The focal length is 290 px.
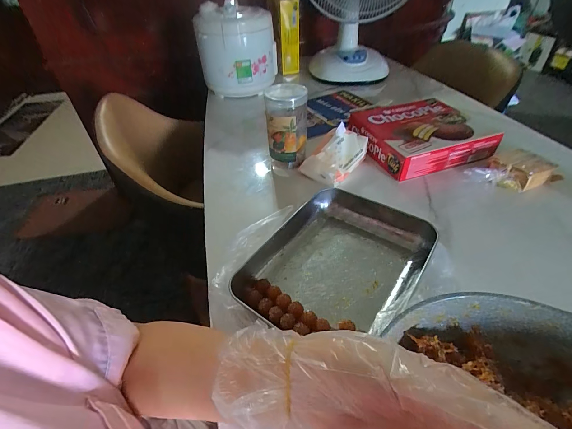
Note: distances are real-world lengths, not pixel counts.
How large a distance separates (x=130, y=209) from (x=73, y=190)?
40.3 centimetres

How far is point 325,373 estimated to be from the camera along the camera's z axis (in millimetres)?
177

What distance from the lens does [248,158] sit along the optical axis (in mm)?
677

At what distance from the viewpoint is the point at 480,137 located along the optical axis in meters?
0.569

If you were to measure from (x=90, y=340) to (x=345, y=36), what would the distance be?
109.6 centimetres

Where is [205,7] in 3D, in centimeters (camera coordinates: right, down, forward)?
(-20.5, -52.8, 74.0)

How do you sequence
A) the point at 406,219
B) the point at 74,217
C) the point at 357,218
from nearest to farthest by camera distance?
the point at 406,219 < the point at 357,218 < the point at 74,217

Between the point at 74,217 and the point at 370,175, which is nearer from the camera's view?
the point at 370,175

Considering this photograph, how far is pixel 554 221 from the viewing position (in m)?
0.514

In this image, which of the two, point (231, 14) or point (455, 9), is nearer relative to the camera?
point (231, 14)

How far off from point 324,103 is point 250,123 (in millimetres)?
245

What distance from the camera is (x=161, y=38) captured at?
928mm

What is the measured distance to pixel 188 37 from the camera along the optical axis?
85.5cm

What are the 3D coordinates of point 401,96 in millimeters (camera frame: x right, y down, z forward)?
(432, -439, 1079)

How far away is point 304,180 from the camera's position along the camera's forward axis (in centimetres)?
65.3

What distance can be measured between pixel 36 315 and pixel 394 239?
1.389 ft

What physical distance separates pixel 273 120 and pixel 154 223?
169.5 cm

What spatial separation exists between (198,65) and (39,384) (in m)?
0.951

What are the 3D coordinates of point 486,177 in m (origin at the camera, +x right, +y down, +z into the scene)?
(0.364, -0.067, 0.524)

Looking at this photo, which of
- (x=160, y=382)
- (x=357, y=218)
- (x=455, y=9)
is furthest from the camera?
(x=455, y=9)

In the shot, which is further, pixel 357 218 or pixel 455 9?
pixel 455 9

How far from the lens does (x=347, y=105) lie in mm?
862

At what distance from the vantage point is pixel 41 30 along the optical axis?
1107 mm
